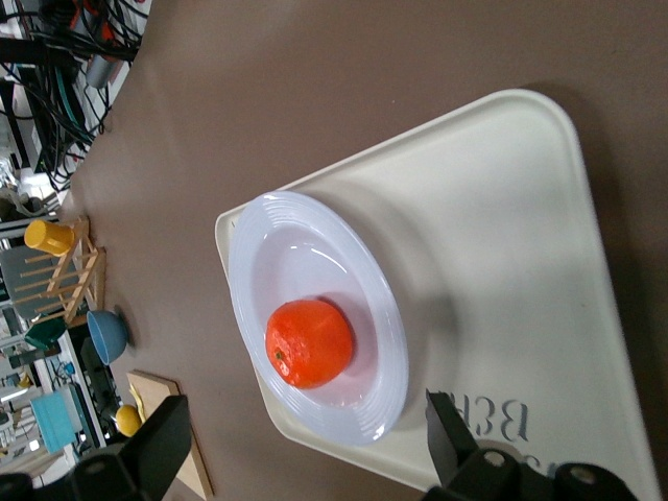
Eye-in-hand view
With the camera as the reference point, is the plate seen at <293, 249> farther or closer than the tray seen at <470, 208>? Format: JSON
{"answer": "farther"}
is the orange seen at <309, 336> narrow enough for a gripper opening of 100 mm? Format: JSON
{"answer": true}
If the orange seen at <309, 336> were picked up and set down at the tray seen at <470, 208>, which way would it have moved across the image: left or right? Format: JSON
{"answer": "right"}
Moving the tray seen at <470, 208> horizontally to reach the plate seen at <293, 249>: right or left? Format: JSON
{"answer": "left"}
